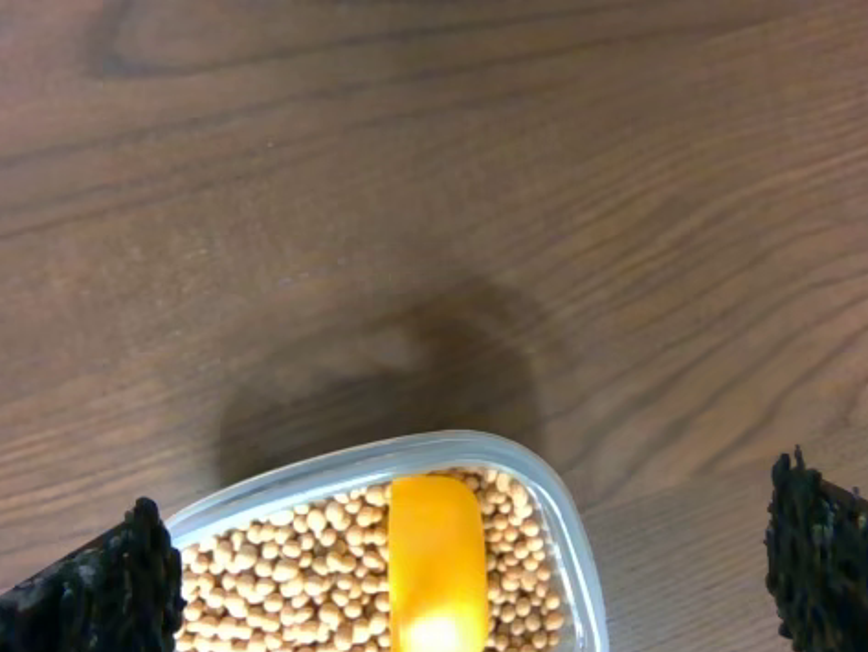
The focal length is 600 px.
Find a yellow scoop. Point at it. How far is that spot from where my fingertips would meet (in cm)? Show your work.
Where the fingertips would meet: at (448, 546), depth ~ 9.5 cm
Yellow scoop: at (437, 526), depth ~ 19.5 cm
Forward = object depth - fingertip depth = 19.5 - 9.5 = 10.0 cm
Right of the fingertips ~ -0.4 cm
Down from the fingertips ~ 3.0 cm
Total distance = sqrt(forward**2 + right**2 + down**2) = sqrt(10.0**2 + (-0.4)**2 + 3.0**2) = 10.4 cm
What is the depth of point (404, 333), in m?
0.272
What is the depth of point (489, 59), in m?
0.272
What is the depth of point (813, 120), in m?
0.287
